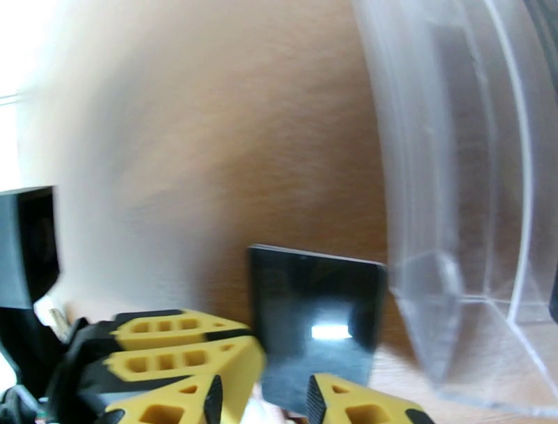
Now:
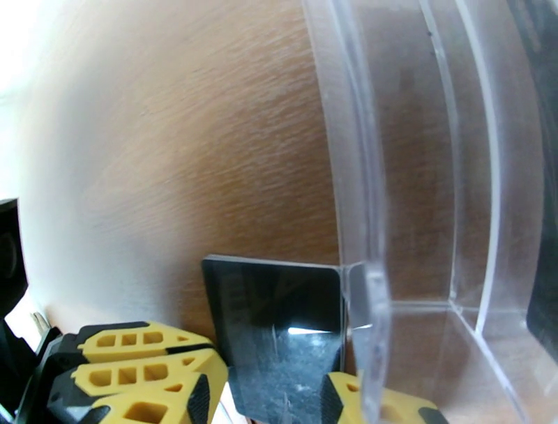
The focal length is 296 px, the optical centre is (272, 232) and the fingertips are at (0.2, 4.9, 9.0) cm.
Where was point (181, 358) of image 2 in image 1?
[219, 344]
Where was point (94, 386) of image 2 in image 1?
[132, 372]
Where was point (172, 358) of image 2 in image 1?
[210, 344]
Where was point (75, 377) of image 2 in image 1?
[108, 364]
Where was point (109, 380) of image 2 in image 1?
[147, 366]
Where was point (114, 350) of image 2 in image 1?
[152, 335]
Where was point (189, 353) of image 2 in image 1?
[227, 340]
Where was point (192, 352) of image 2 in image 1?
[230, 339]
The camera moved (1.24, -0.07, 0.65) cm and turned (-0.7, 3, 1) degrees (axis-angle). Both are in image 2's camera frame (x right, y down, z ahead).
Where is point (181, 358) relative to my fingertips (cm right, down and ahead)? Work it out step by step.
Same point in image 1: (219, 344)
Lens distortion: too large to triangulate
Depth by eye: about 10.0 cm
Right of the camera: about -3.4 cm
Down from the camera: about 4.8 cm
From the fingertips = (right, down, depth) - fingertips = (-3.4, 4.8, 10.0) - (0.2, 4.9, 9.0) = (-3.6, -0.1, 1.0) cm
Between the fingers? maybe
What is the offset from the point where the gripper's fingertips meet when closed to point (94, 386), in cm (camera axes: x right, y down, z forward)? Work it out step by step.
Same point in image 1: (132, 372)
Lens distortion: too large to triangulate
Depth by eye: about 7.5 cm
Right of the camera: about -6.2 cm
Down from the camera: about 5.3 cm
From the fingertips = (right, down, depth) - fingertips = (-6.2, 5.3, 7.5) - (0.2, 4.9, 9.0) = (-6.4, 0.4, -1.5) cm
Between the fingers? no
